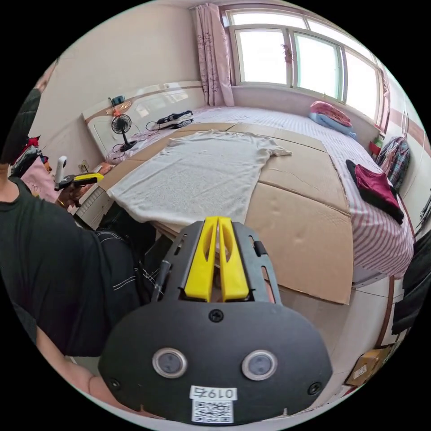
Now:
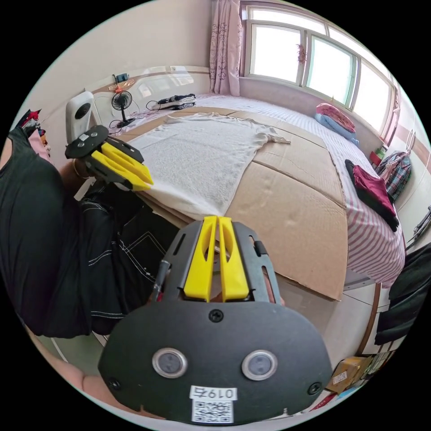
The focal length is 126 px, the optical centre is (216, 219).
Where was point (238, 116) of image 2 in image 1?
[237, 130]
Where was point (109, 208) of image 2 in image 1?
[125, 237]
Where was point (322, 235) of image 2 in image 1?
[328, 247]
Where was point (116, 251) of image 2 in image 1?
[140, 278]
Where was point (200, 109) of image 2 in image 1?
[200, 127]
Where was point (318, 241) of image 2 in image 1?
[324, 253]
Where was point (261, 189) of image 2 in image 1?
[269, 210]
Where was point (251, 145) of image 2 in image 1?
[254, 164]
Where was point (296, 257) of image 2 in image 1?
[305, 271]
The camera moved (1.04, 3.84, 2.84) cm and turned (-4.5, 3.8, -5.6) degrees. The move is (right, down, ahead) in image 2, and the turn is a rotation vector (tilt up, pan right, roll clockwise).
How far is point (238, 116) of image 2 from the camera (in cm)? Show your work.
In image 1: (237, 130)
Lens distortion: too large to triangulate
Estimated depth ≈ 69.1 cm
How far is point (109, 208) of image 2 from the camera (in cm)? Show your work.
In image 1: (125, 237)
Lens distortion: too large to triangulate
Estimated depth ≈ 33.0 cm
